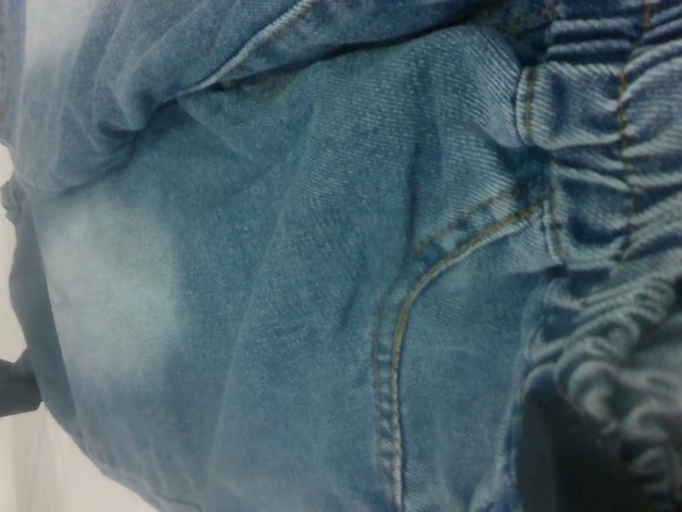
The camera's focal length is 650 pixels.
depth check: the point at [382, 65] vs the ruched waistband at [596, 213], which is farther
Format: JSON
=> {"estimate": "point at [382, 65]"}
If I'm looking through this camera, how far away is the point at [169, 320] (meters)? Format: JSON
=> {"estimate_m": 0.294}
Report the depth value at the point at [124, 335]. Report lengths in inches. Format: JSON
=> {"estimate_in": 13.0}
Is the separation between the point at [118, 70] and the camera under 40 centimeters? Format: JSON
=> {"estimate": true}
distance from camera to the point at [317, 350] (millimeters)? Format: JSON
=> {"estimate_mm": 206}
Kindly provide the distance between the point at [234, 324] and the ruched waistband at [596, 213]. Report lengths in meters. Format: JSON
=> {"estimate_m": 0.155}
